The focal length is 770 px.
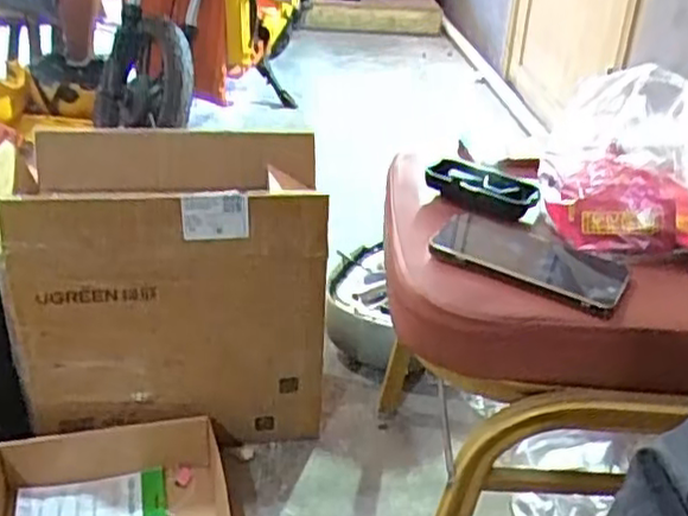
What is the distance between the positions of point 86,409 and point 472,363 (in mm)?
621

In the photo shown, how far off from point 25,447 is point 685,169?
2.759 ft

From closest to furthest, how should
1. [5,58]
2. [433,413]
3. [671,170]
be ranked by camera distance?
[671,170], [433,413], [5,58]

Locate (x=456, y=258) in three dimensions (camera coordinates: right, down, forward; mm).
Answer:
(96, 0, 656)

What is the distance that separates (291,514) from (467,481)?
455mm

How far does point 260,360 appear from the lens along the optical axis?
1068 mm

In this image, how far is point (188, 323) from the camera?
0.999m

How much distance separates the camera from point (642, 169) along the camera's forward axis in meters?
0.681

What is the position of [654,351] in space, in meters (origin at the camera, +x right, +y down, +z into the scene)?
(0.253, 0.076, 0.612)

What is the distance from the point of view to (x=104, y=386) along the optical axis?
1.031 meters

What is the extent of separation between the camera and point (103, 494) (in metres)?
1.043

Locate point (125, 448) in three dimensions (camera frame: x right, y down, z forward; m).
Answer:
(-0.292, 0.255, 1.050)

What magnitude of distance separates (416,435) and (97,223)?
0.602 meters

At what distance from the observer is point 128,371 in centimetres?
102.2

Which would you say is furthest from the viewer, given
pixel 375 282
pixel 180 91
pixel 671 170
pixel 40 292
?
pixel 180 91

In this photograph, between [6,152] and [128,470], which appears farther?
[128,470]

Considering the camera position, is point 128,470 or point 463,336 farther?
point 128,470

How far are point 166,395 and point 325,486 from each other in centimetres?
25.4

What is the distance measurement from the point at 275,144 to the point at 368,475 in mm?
489

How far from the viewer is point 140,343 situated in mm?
998

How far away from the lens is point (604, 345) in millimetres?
611

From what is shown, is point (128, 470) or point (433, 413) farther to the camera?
point (433, 413)

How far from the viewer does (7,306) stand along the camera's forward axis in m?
0.924
